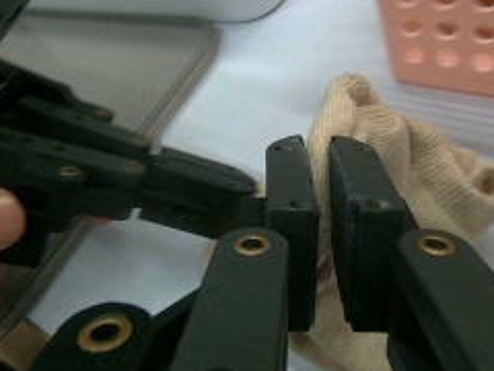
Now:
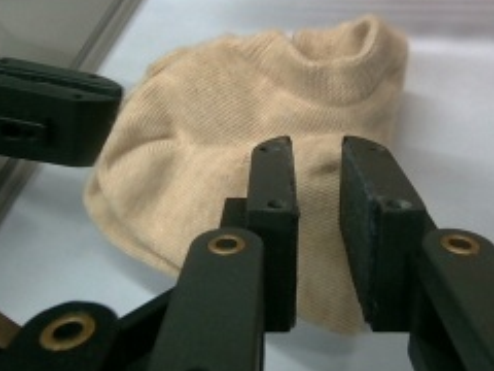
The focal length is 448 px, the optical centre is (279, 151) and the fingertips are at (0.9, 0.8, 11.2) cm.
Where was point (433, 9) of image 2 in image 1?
[479, 128]
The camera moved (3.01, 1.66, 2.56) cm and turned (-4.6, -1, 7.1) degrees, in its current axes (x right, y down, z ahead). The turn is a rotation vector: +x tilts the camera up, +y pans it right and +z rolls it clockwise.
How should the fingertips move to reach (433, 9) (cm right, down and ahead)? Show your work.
In image 1: (479, 128)
Lens distortion: small
Corrected for the turn = (479, 128) rotated by (4.6, 1, -7.1) degrees = (484, 66)
Shift in y = 66 - 9 = 57 px
Pixels from centre = 66 - 151 = -85 px
Depth = (focal length * move down - pixels from centre * move ahead) / shift = (448 * 1.66 - (-85) * 2.56) / 57 = (743.68 - (-217.6)) / 57 = 961.28 / 57 = 16.9 cm
Right of the camera = (x - centre x) * depth / focal length = (433 - 279) * 16.9 / 448 = 5.8 cm
Down from the camera = (y - centre y) * depth / focal length = (9 - 151) * 16.9 / 448 = -5.4 cm
Offset = (right, down, depth) - fingertips = (5.8, -5.4, 16.9) - (0.9, 0.8, 11.2) = (4.9, -6.2, 5.7) cm
Between the fingers? no
